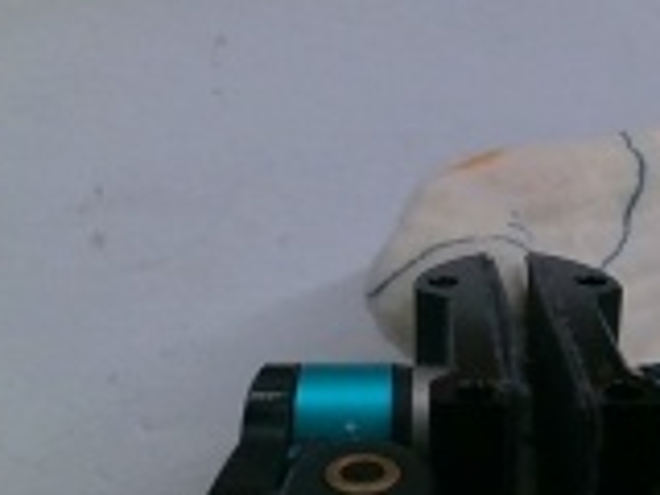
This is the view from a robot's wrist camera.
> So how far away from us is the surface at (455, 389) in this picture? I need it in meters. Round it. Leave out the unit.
0.08
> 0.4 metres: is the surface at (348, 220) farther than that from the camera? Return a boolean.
false
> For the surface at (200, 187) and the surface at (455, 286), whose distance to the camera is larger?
surface at (200, 187)
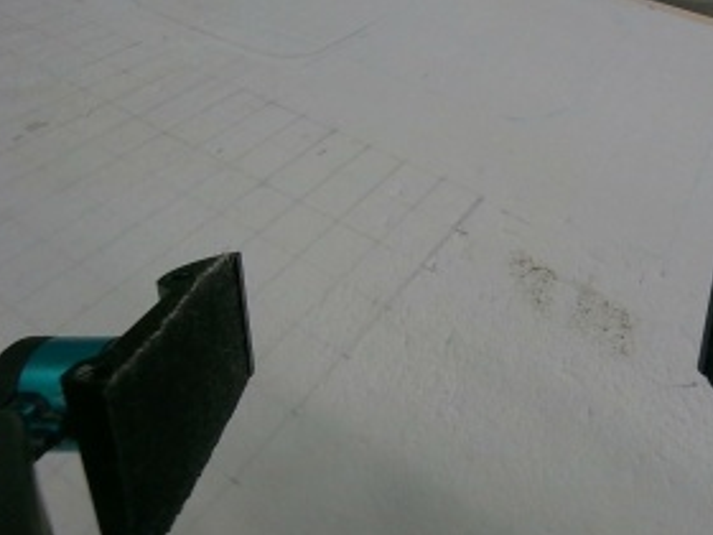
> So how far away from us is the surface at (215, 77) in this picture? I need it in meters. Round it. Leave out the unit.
0.29
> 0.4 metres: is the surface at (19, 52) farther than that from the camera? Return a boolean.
false
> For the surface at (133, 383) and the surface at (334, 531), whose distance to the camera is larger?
surface at (334, 531)
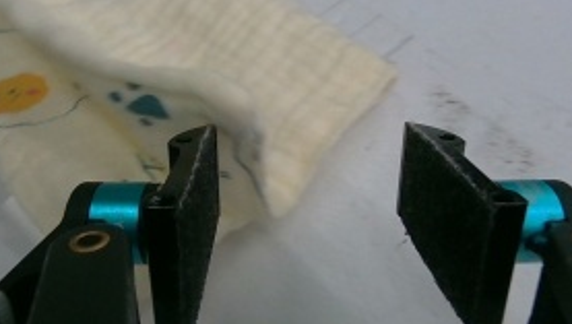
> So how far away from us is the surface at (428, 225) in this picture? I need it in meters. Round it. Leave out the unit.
0.09
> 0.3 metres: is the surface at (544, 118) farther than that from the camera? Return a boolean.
false
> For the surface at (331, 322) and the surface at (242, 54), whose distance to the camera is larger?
surface at (242, 54)
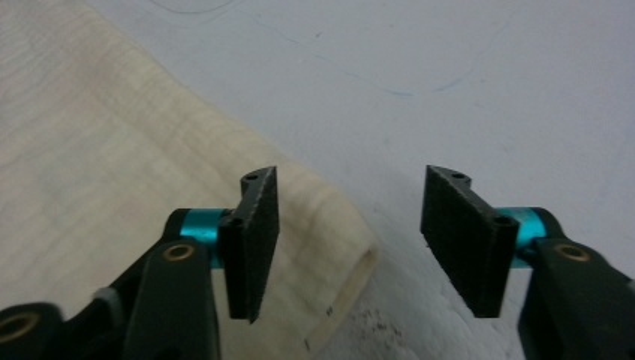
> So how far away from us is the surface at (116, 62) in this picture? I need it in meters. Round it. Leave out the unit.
0.16
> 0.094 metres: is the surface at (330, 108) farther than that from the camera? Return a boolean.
true
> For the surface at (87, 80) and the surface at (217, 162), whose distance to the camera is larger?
surface at (87, 80)
